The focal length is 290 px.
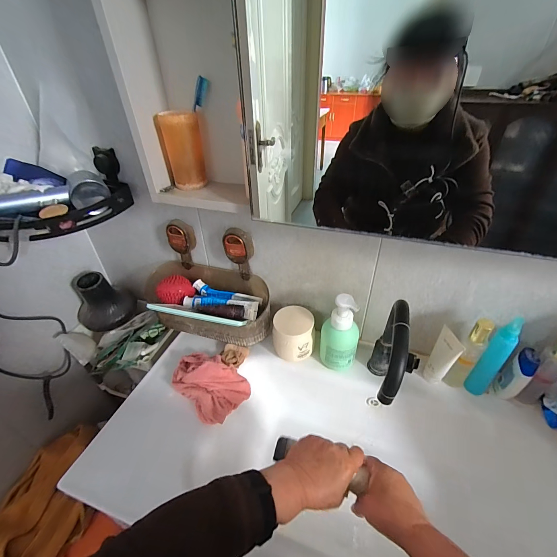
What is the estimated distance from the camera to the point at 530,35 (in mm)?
1407

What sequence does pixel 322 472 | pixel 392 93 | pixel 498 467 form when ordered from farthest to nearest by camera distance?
1. pixel 392 93
2. pixel 498 467
3. pixel 322 472

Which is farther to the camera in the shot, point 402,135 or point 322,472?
point 402,135

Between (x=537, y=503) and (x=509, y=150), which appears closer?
(x=537, y=503)

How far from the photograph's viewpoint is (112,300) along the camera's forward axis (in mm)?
809

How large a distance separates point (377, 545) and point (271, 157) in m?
1.677

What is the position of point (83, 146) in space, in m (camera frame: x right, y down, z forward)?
(-0.412, -0.280, 0.619)

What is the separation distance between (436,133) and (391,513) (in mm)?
791

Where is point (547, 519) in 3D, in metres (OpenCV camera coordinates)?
(0.434, 0.388, 0.471)

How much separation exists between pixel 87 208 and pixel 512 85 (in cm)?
203.3

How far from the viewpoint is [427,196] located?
0.747 meters

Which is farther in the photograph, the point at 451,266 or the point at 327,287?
the point at 327,287

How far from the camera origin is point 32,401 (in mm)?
759

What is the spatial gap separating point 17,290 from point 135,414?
15.68 inches

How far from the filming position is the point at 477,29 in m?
1.485

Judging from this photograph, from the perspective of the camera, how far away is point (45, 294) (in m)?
0.750

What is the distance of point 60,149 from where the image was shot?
62.5 centimetres

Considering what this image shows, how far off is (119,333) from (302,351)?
46.8 centimetres

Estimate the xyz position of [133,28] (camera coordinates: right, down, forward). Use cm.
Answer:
(-21.3, -36.8, 43.0)

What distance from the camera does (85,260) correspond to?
83.8cm

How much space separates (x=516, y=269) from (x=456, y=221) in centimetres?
26.6

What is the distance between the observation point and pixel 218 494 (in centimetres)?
31.6

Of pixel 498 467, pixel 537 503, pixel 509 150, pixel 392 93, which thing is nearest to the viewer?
pixel 537 503
